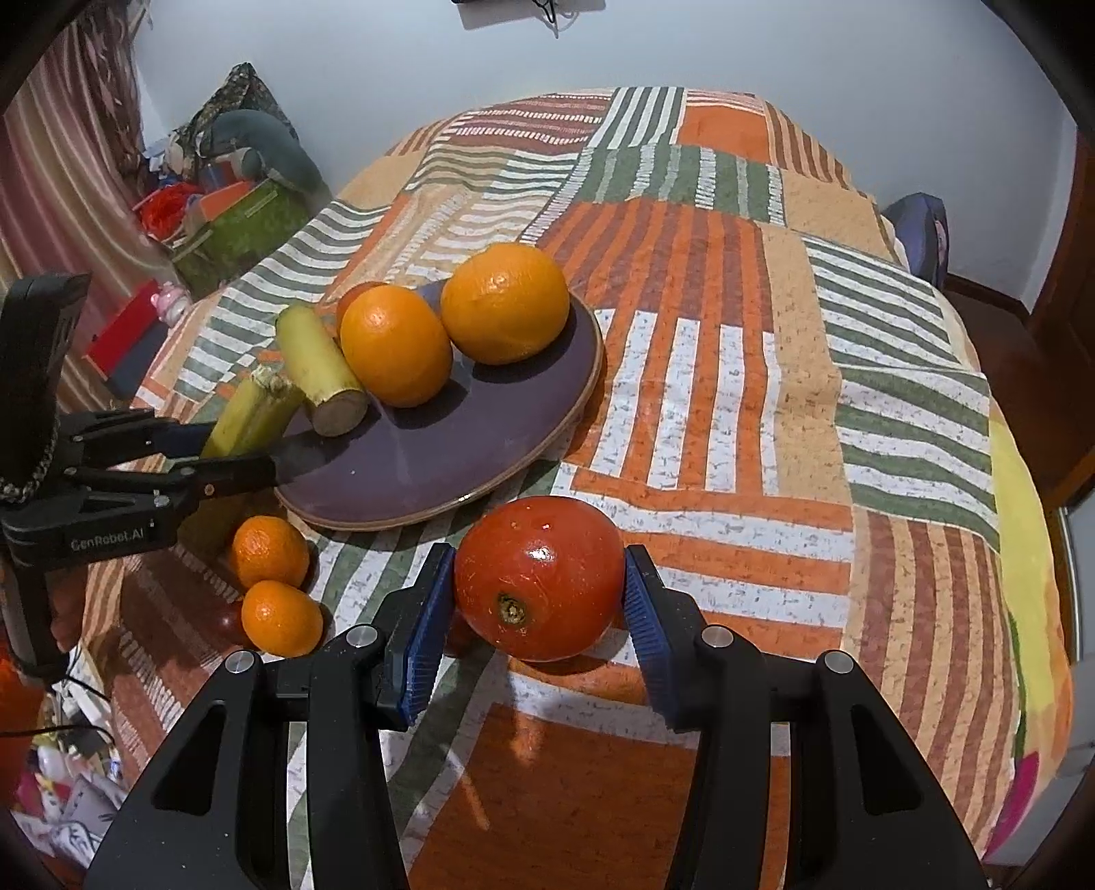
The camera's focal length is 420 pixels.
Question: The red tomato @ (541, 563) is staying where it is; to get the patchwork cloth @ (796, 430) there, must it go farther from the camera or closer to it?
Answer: closer

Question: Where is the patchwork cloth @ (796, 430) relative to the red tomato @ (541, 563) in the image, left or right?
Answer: right

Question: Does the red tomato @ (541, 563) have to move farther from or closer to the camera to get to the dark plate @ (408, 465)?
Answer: farther

